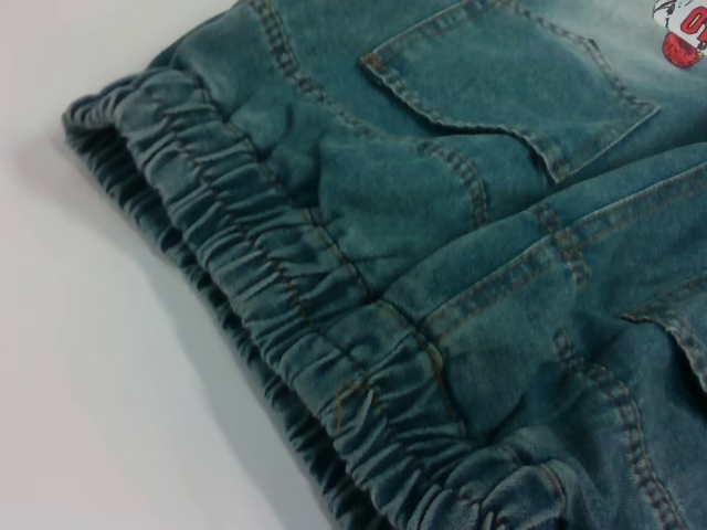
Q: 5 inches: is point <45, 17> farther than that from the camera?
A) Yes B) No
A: A
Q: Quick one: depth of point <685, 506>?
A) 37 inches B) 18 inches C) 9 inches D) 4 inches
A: C
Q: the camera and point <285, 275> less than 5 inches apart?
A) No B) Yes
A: A
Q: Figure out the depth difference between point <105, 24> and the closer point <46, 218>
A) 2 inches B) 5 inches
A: A
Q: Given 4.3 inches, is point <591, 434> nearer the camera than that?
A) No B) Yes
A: A
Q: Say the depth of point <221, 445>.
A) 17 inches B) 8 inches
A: B
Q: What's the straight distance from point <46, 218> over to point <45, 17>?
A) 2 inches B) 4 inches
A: B
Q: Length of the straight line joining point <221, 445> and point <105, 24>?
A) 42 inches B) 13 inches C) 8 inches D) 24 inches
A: C
